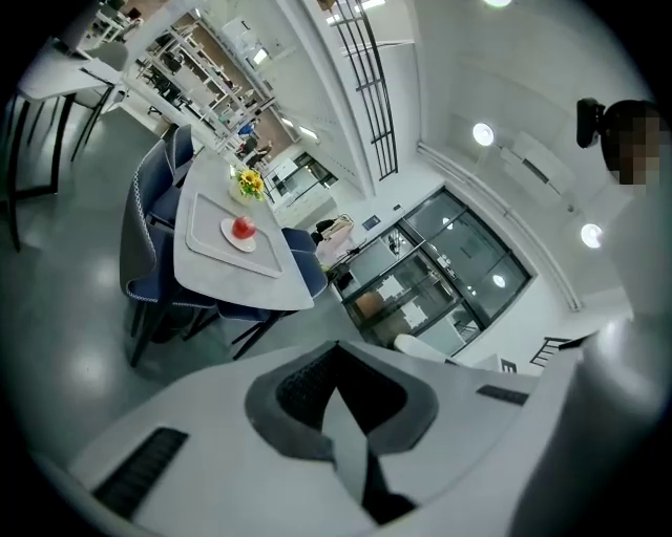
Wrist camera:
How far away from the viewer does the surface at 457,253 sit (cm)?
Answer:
341.4 centimetres, roughly.
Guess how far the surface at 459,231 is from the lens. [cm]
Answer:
That's 351.2 centimetres.
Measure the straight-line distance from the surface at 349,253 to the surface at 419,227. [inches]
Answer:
Roughly 81.5 inches in a straight line.
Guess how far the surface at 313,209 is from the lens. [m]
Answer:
4.359 metres, roughly.
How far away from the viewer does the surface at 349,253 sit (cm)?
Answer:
382.1 centimetres, roughly.
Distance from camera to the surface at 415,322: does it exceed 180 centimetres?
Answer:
yes
